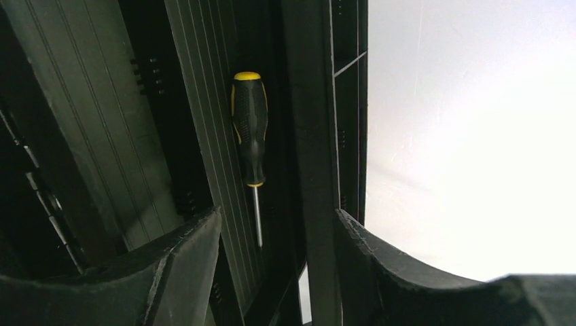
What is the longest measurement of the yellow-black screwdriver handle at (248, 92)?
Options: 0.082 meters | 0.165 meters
0.082 meters
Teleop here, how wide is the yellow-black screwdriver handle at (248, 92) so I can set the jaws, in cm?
2.1 centimeters
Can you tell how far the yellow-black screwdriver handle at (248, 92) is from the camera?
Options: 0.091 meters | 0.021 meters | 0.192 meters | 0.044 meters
0.192 meters
